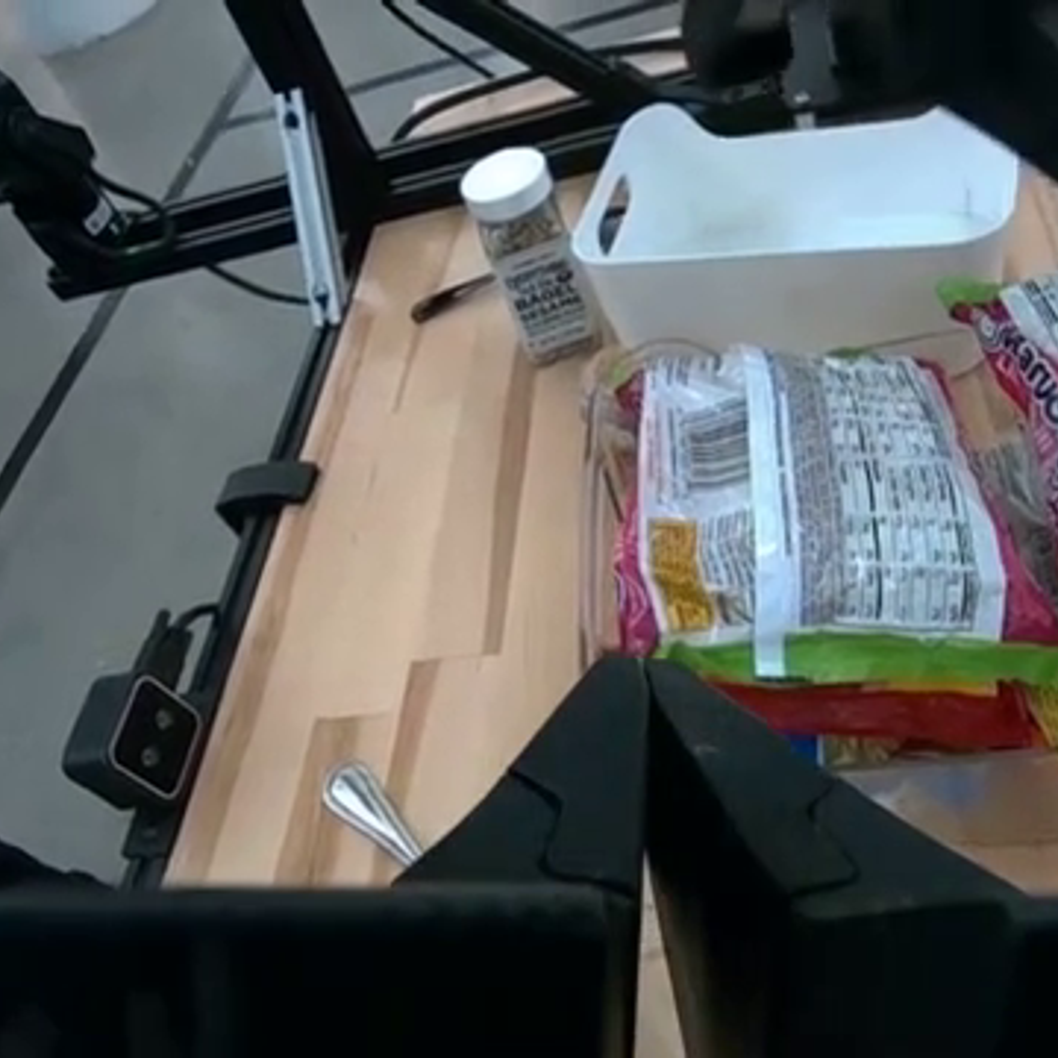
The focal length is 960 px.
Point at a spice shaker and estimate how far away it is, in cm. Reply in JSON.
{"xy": [506, 186], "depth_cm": 44.0}
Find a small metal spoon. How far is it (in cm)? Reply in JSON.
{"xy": [357, 797], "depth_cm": 39.7}
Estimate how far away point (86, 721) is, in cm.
39.8
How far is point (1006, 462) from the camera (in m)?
0.312
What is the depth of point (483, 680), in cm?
41.9
